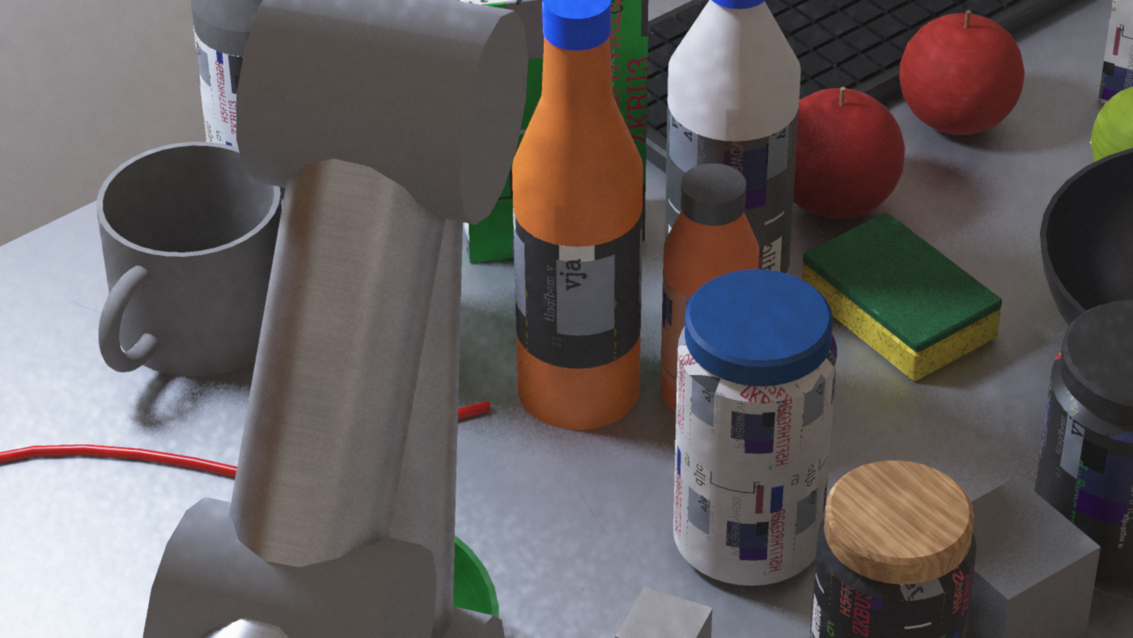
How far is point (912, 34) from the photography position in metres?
1.585

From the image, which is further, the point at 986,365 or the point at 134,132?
the point at 134,132

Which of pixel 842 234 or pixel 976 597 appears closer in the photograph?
pixel 976 597

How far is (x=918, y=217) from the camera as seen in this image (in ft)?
4.890

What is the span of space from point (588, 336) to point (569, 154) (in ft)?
0.335

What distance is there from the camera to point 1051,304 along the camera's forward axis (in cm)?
143.8

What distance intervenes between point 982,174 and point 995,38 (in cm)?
7.3

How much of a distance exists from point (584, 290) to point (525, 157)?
0.070 meters

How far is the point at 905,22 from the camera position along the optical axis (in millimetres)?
1595

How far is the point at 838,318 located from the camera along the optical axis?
1425mm

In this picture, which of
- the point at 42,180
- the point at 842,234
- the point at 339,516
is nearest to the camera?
the point at 339,516

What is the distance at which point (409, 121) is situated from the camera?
2.789ft

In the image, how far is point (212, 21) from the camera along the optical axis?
4.716ft

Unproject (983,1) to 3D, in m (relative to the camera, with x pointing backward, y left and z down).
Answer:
(-1.609, -0.237, -0.180)

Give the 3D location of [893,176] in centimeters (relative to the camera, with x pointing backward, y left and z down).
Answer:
(-146.4, -16.9, -7.3)

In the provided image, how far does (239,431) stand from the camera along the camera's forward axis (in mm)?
1371

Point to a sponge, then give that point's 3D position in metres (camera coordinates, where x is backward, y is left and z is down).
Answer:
(902, 295), at (-1.404, -0.166, -0.011)

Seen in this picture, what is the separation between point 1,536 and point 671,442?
1.047 feet
